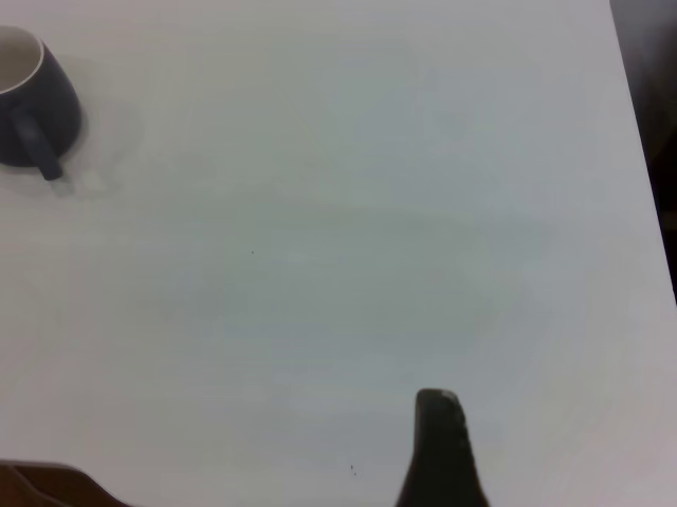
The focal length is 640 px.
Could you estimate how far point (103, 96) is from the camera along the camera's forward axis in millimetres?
612

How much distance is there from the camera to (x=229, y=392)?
47.9cm

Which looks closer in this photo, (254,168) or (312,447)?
(312,447)

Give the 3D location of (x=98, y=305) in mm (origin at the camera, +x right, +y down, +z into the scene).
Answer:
(-184, 37, 510)

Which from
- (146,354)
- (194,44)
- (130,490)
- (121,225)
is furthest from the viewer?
(194,44)

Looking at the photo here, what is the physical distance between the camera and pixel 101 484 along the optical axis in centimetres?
44.5

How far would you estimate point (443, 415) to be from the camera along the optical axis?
4.42 inches

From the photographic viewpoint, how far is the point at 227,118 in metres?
0.603

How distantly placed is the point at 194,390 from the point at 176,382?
1.5cm

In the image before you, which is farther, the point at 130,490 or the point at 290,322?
the point at 290,322

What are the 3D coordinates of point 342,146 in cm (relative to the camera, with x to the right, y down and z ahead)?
(0.9, -10.4, 59.0)

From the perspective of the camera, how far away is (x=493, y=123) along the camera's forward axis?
605 millimetres

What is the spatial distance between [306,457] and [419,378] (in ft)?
0.336

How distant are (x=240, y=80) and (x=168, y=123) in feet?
0.271

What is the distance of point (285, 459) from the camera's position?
45.6 cm

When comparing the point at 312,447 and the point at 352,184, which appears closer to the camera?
the point at 312,447

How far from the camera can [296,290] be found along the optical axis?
1.703 ft

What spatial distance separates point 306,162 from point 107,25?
264 millimetres

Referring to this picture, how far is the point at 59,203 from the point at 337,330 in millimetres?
264

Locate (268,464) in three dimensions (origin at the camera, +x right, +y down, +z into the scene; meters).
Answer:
(-0.045, 0.145, 0.455)

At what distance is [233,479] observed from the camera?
0.450 metres

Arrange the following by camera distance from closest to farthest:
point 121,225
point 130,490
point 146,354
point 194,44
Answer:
point 130,490
point 146,354
point 121,225
point 194,44

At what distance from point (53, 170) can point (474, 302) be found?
0.361 m
